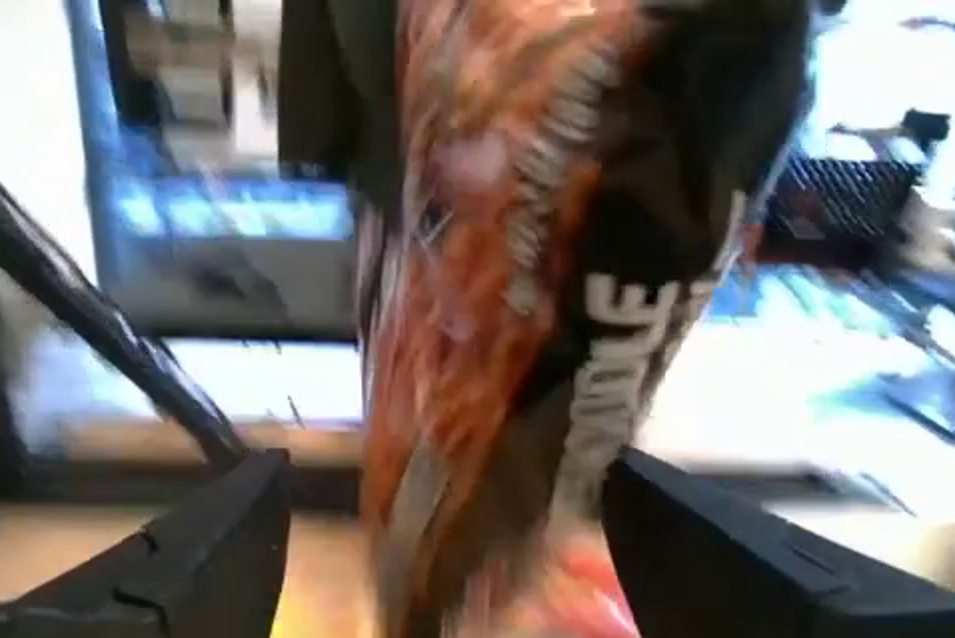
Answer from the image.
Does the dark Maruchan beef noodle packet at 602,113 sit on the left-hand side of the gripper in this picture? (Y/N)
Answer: N.
